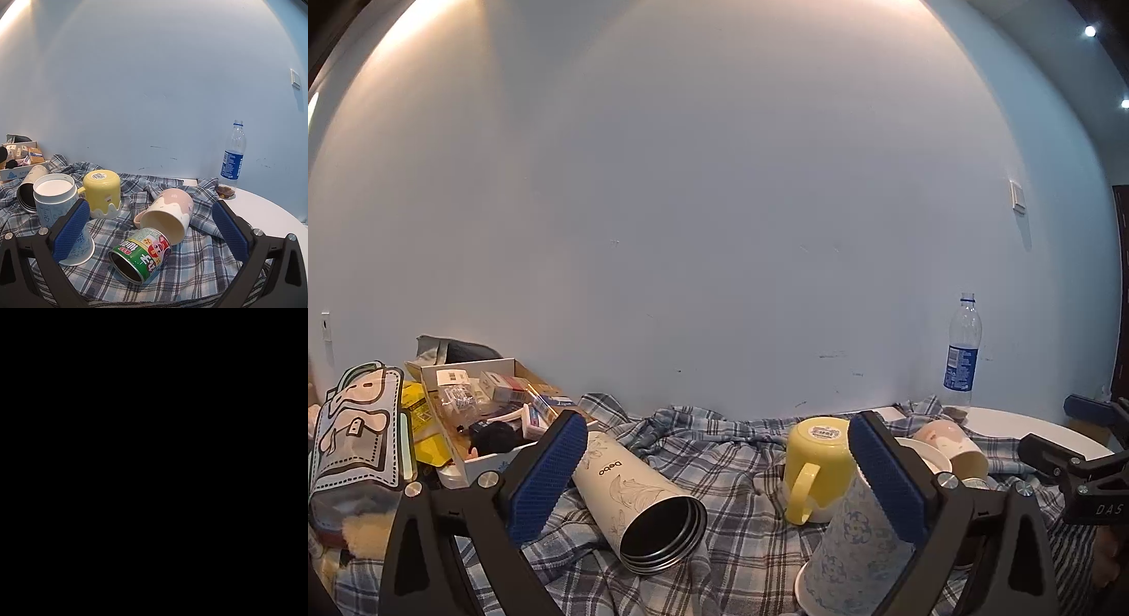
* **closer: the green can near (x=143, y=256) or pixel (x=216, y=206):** pixel (x=216, y=206)
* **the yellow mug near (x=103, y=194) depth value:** 27 cm
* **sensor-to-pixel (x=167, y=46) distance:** 42 cm
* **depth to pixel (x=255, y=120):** 47 cm
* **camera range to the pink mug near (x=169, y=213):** 21 cm
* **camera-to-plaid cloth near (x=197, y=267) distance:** 17 cm
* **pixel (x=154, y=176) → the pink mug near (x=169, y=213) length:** 32 cm
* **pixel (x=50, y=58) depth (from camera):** 42 cm
